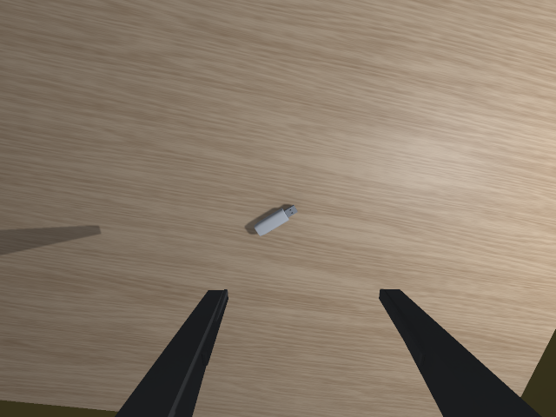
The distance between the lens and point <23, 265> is 26.7 centimeters.
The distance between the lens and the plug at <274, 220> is 25.5 centimeters.
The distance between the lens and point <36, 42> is 21.9 centimeters.
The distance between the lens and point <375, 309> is 29.9 centimeters.
